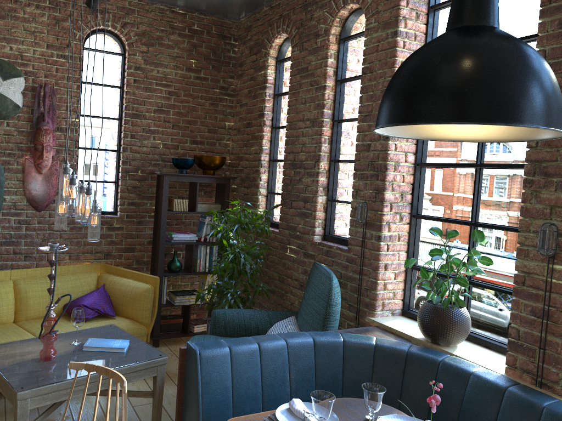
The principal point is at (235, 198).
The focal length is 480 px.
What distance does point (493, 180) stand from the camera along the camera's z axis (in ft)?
9.01

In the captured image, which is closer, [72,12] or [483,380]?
[483,380]

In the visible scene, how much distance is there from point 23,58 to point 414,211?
11.4 feet

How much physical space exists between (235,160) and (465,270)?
105 inches

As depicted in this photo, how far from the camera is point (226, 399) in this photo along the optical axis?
239 centimetres

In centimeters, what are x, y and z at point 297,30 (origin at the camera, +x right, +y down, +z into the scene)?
(52, -141, 408)

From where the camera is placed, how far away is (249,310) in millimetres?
3668

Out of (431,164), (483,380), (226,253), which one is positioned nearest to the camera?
(483,380)

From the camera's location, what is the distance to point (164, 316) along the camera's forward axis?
4829mm

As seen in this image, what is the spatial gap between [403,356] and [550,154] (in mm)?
1230

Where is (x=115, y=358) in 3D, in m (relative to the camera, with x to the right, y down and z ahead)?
(-0.74, 1.00, 3.01)

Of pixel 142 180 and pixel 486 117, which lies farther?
pixel 142 180

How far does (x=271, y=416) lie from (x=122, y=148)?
3215 mm

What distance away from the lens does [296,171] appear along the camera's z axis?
4.02 m

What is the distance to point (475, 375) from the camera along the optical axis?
2.31 meters

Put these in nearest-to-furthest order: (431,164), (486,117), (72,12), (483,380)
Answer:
(486,117) < (483,380) < (431,164) < (72,12)

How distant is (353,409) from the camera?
220cm

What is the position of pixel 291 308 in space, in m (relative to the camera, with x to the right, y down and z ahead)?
(0.47, 0.92, 4.01)

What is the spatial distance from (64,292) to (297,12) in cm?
313

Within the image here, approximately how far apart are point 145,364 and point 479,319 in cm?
201

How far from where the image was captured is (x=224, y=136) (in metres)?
5.13

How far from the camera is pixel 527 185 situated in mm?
2277

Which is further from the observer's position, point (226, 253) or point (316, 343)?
point (226, 253)
